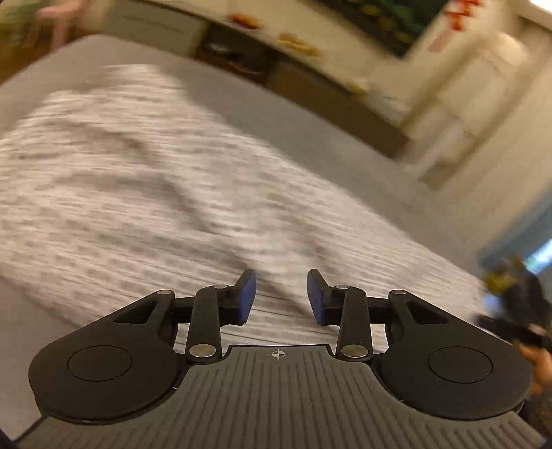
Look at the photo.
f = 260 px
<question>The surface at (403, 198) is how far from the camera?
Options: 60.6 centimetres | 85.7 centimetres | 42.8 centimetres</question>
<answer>60.6 centimetres</answer>
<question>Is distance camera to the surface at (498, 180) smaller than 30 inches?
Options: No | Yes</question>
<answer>No</answer>
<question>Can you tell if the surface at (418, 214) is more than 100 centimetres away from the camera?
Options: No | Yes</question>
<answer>No</answer>
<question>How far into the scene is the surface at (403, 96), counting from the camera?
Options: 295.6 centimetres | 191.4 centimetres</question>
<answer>191.4 centimetres</answer>
